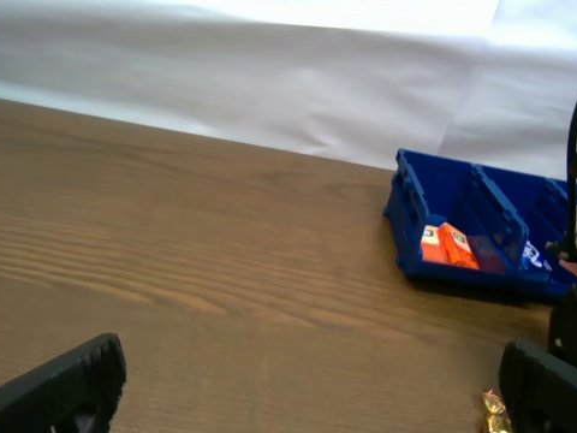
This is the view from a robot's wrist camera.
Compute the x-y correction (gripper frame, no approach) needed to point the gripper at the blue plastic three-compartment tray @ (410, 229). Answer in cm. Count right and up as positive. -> +9.1, -11.5
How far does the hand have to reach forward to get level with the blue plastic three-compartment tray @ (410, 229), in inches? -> 11.4
